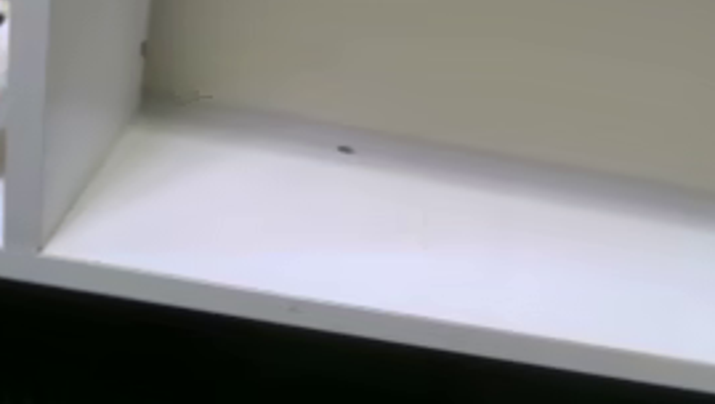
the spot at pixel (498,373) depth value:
0.460 m
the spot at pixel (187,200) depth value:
0.367 m
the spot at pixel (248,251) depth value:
0.335 m
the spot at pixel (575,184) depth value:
0.479 m
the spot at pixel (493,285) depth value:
0.351 m
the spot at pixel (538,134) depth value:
0.495 m
